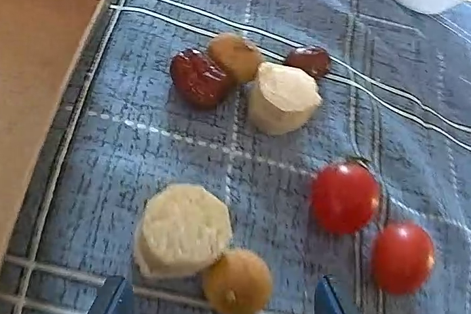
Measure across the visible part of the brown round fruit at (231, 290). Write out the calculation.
Physical span ≈ 2.5 cm
Edges: (213, 307), (265, 262)
Span in the image = √((265 − 213)² + (307 − 262)²) = 69 px
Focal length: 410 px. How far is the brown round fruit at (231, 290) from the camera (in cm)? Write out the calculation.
Distance from the camera = focal length × physical span / span in the image = 410 × 2.5 / 69 = 14.9 cm
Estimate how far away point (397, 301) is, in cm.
18.2
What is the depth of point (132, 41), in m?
0.191
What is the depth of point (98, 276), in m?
0.143
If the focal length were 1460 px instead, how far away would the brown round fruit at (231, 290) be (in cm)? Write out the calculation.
Distance from the camera = focal length × physical span / span in the image = 1460 × 2.5 / 69 = 52.9 cm
